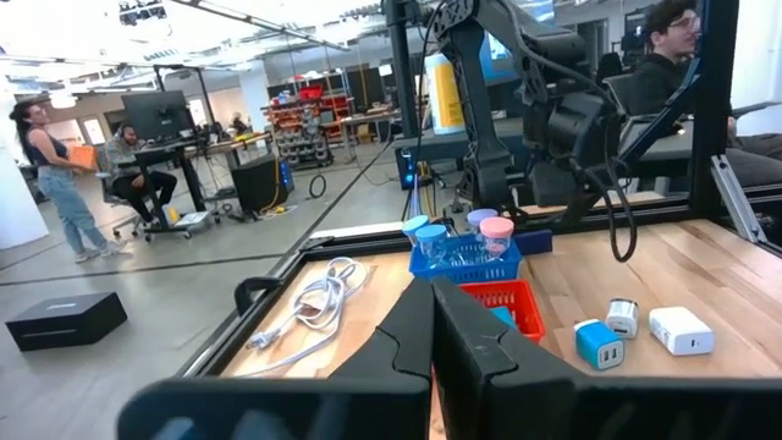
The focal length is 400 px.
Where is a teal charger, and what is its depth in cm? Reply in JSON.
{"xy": [599, 342], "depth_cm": 37.4}
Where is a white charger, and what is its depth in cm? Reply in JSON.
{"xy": [679, 330], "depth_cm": 37.7}
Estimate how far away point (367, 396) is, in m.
0.035
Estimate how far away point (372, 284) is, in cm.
64.1
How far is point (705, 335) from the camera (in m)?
0.372
